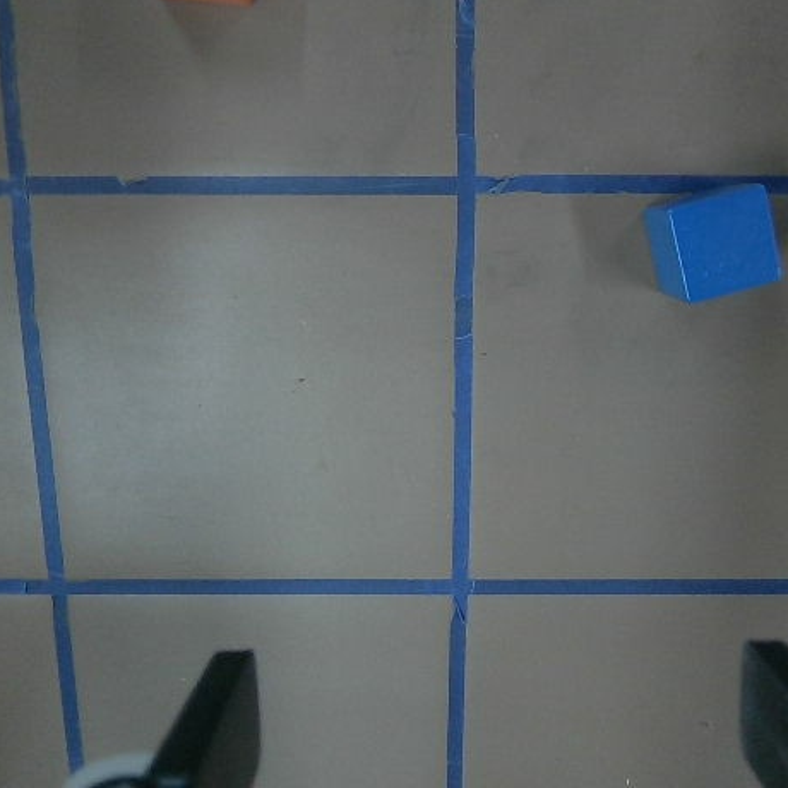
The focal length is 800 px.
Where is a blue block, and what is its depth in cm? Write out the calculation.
Pixel: (715, 247)
Endpoints: (654, 257), (772, 231)
Span in pixels = sqrt((772 - 654)^2 + (257 - 231)^2) = 121 px
Actual span ≈ 6.1 cm
Distance = focal length * actual span / span in pixels = 800 * 6.1 / 121 = 40.3 cm
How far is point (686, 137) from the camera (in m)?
0.434
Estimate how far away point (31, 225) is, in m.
0.443
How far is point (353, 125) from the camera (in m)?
0.433
